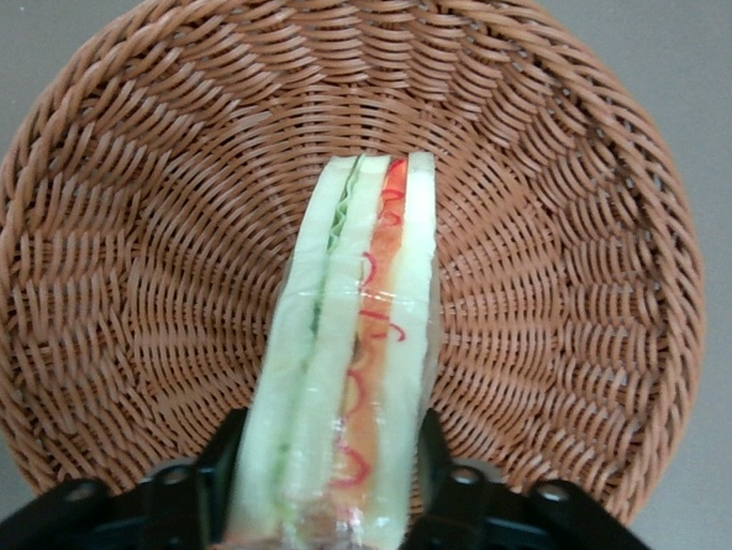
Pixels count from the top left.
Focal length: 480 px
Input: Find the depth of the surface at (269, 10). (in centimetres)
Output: 18.1 cm
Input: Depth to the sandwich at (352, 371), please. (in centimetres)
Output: 14.1 cm
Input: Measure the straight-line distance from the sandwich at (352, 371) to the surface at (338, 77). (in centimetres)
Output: 13.9 cm
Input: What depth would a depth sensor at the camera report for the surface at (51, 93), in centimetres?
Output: 18.2 cm
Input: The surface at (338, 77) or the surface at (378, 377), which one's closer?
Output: The surface at (378, 377)
